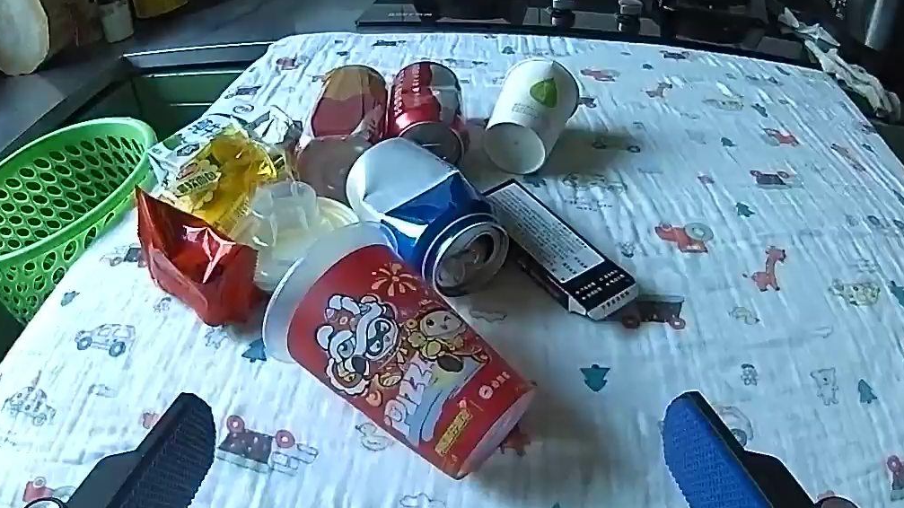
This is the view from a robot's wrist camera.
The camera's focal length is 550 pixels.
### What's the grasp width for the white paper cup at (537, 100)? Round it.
6 cm

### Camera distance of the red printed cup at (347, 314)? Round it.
24 cm

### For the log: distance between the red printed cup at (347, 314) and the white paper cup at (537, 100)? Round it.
26 cm

